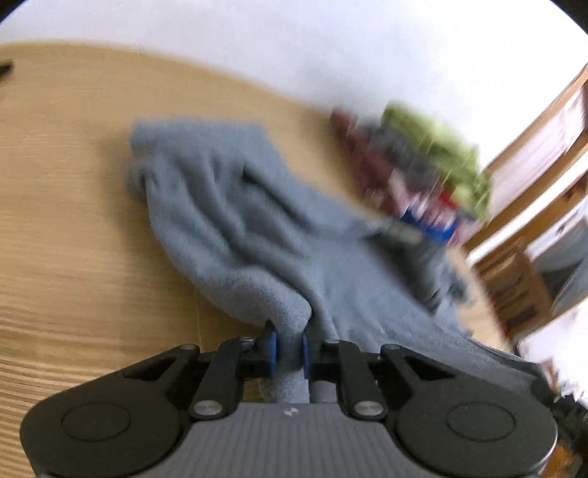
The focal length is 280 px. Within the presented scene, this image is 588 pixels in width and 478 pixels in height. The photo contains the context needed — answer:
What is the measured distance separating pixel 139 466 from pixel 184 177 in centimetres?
23.3

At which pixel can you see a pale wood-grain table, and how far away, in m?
(73, 228), 0.204 m

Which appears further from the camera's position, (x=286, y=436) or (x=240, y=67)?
(x=240, y=67)

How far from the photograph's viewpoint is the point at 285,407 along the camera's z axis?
6.1 cm

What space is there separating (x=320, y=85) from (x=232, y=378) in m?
0.69

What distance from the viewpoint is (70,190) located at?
21.9 centimetres

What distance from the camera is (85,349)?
15.9 centimetres

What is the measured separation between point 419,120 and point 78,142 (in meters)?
0.64

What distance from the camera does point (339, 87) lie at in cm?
59.0

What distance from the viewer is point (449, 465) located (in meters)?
0.04

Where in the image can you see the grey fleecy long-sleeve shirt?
(257,235)

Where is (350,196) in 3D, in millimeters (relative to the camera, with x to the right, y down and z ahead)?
(120, -122, 529)

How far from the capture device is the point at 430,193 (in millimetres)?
469

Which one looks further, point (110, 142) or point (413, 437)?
point (110, 142)

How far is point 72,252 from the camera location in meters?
0.19

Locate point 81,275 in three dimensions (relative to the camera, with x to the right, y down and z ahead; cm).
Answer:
(-18.1, 1.5, 18.7)

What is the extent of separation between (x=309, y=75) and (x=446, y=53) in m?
0.42

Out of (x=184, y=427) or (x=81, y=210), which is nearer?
(x=184, y=427)

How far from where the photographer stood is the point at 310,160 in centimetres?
52.9
